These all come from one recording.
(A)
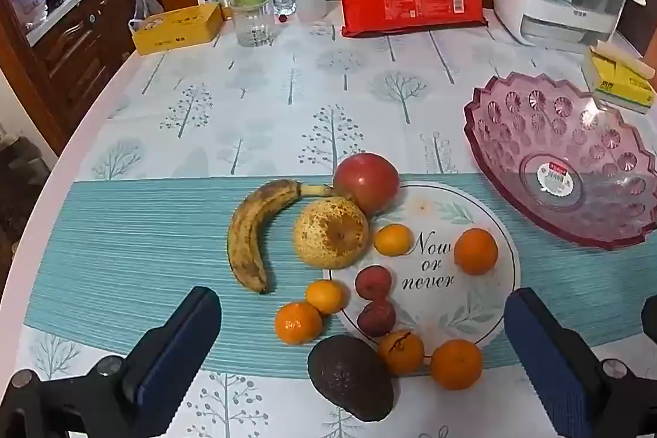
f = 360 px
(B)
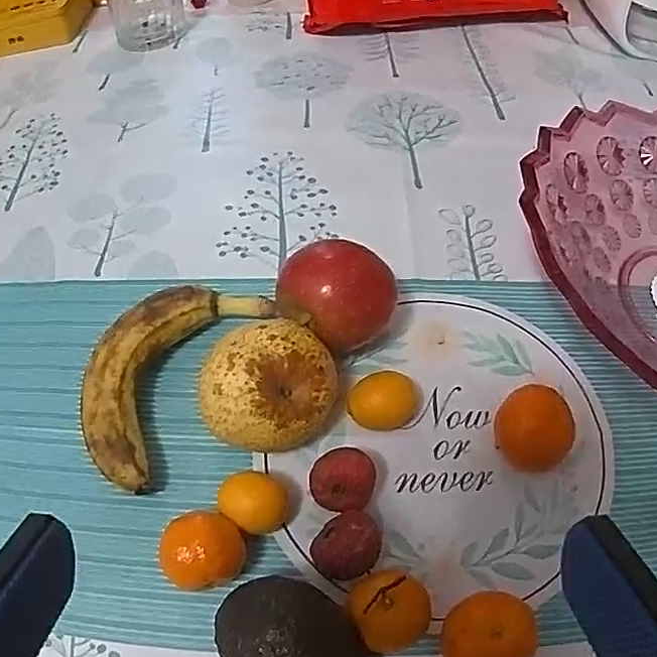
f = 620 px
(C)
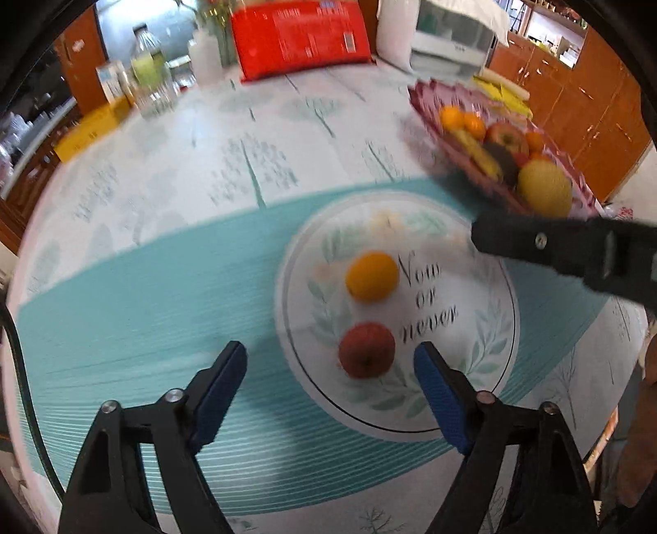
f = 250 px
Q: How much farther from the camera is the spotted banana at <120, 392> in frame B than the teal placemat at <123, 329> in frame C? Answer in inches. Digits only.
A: 6.8
